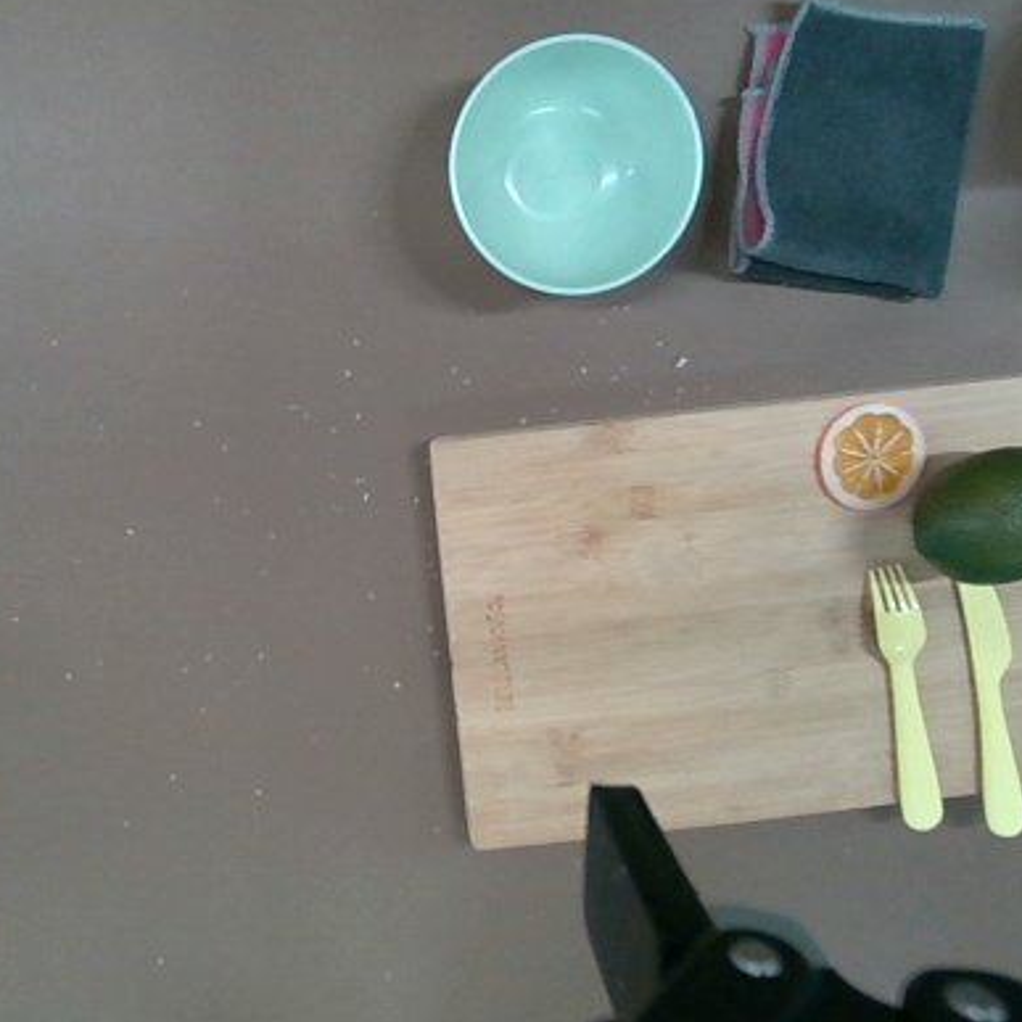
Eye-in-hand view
### To get to the orange slice, must the wooden cutting board @ [658, 611] move right or left in the picture?
Right

### Is the orange slice less wide than 4 inches? Reply YES or NO.
YES

